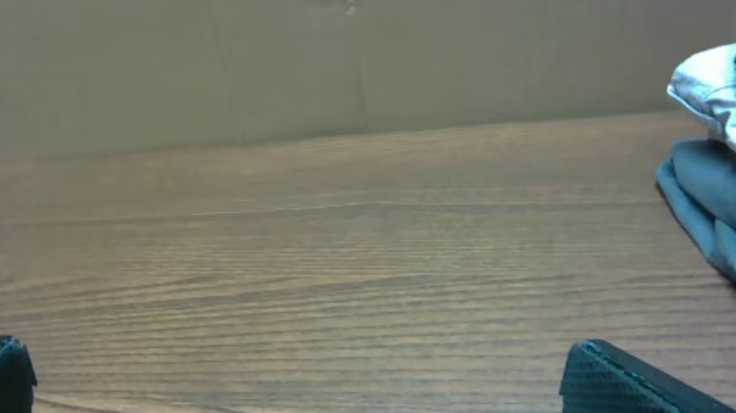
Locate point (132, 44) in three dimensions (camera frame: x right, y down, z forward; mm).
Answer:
(-269, -185, 611)

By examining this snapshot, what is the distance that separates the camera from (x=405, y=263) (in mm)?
429

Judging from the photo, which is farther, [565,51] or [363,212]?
[565,51]

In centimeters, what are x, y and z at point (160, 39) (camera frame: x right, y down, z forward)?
(-23.4, -18.8, 60.6)

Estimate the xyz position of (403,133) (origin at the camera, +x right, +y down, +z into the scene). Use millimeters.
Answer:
(38, -80, 629)

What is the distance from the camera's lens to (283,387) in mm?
338

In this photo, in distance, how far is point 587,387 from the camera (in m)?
0.096

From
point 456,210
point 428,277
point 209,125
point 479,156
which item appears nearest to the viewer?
point 428,277

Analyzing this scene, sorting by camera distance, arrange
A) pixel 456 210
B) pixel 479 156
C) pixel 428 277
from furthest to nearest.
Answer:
pixel 479 156 > pixel 456 210 > pixel 428 277

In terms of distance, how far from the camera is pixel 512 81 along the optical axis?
60.6cm

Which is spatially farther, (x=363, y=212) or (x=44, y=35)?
(x=44, y=35)

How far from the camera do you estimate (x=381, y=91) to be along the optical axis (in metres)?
0.624

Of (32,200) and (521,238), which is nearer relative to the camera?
(521,238)

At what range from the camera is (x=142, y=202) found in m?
0.566

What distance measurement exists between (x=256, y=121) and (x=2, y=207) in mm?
304

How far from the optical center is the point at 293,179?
566 mm

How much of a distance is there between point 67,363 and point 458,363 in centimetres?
25.7

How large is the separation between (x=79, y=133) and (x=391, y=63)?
404mm

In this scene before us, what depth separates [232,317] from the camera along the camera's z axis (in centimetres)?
39.6

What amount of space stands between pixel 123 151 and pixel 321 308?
430mm

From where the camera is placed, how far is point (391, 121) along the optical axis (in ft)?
2.104

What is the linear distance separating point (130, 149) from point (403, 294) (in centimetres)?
45.4

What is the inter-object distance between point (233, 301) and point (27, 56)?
457 millimetres
